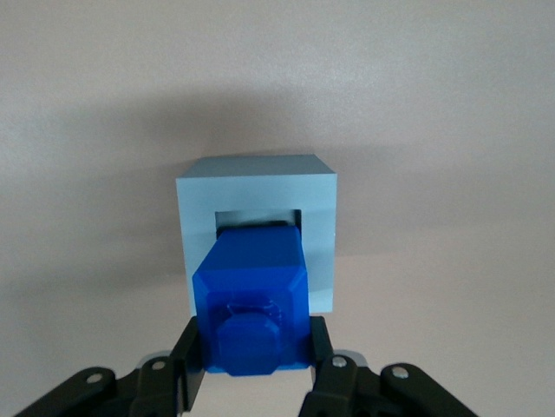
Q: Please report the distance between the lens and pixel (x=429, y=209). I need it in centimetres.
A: 28.5
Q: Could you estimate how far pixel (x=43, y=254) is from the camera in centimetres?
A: 27.6
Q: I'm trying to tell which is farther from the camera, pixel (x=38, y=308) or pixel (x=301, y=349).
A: pixel (x=38, y=308)
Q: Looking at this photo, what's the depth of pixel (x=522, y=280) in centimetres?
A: 31.1
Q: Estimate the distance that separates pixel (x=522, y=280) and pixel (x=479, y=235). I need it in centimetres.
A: 6.9
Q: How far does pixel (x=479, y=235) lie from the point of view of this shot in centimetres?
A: 29.5
